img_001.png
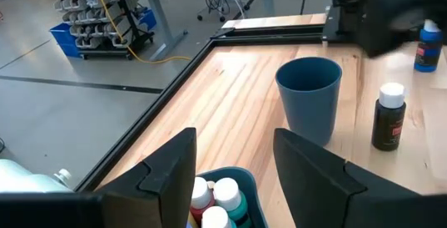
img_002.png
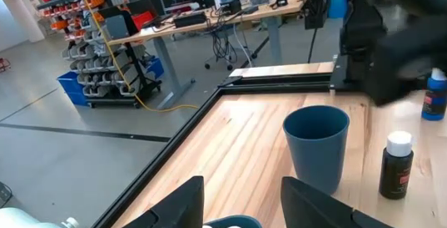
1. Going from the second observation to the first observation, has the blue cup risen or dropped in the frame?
risen
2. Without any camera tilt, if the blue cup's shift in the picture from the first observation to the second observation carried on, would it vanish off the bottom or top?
bottom
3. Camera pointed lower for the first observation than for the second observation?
yes
